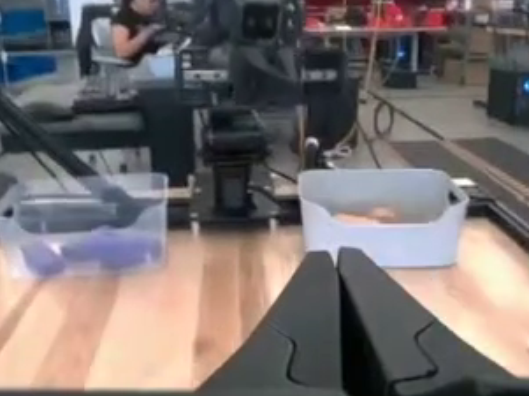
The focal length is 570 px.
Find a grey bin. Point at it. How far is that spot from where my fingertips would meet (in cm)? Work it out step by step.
Where the fingertips would meet: at (325, 277), depth ≈ 10.9 cm
Grey bin: at (385, 236), depth ≈ 66.2 cm
Forward = object depth - fingertip depth = 66.2 - 10.9 = 55.3 cm
Right of the fingertips ≈ 12.4 cm
Down from the fingertips ≈ 4.8 cm
Total distance = √(forward² + right² + down²) = √(55.3² + 12.4² + 4.8²) = 56.9 cm
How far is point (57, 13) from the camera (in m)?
4.43
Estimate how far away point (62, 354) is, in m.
0.52
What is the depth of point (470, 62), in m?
5.13
